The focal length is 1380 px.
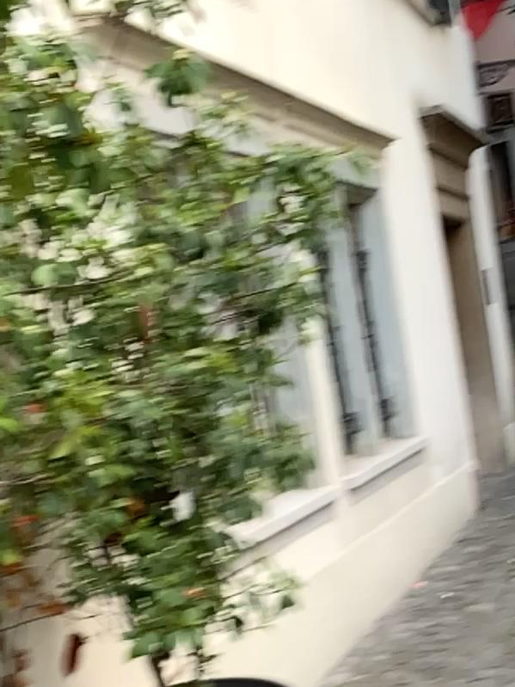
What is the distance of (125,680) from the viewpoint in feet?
12.7

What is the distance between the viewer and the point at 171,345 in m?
2.80

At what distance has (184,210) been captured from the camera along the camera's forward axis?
275 centimetres

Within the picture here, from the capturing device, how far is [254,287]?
2826 mm

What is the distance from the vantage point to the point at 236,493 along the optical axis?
3.03m
